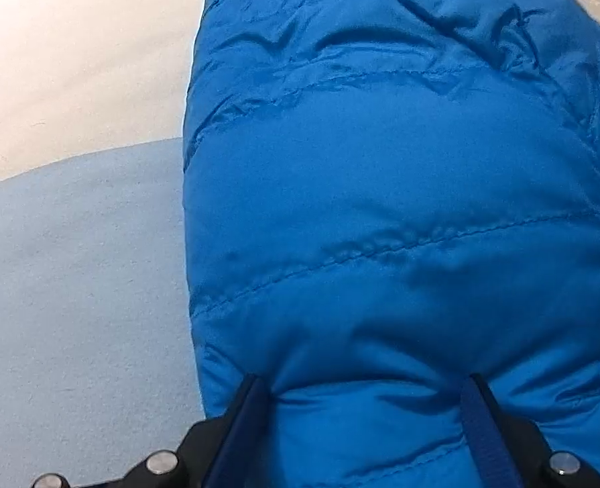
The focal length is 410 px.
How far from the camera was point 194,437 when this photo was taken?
8.4cm

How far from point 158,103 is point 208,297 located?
149 mm

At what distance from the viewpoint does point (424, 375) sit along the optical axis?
0.345ft

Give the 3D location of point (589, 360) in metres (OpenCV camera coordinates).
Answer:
(0.089, 0.035, 0.101)

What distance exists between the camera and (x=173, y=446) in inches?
5.78

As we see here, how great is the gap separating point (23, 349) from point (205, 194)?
12.0 centimetres

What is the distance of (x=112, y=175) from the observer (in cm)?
20.1

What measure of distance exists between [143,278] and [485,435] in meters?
0.15

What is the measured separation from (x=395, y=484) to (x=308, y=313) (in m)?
0.05

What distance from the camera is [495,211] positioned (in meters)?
0.11

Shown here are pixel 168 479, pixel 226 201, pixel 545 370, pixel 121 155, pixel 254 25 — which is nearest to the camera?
pixel 168 479

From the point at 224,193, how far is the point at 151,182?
0.270 ft

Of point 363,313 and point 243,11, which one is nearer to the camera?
point 363,313

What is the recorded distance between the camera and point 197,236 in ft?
0.46

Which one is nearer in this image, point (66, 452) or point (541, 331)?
point (541, 331)

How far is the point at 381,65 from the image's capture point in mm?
139

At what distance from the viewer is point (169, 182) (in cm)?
20.0

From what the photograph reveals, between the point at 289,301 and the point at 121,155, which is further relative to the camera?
the point at 121,155

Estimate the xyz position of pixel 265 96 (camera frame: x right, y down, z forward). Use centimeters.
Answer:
(-1.4, -5.5, 14.6)

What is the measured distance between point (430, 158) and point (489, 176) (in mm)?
19

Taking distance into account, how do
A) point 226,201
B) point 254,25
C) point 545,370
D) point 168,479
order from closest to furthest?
point 168,479
point 545,370
point 226,201
point 254,25

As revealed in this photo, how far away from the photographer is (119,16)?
270mm

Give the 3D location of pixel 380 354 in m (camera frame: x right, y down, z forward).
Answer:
(0.021, 0.029, 0.106)
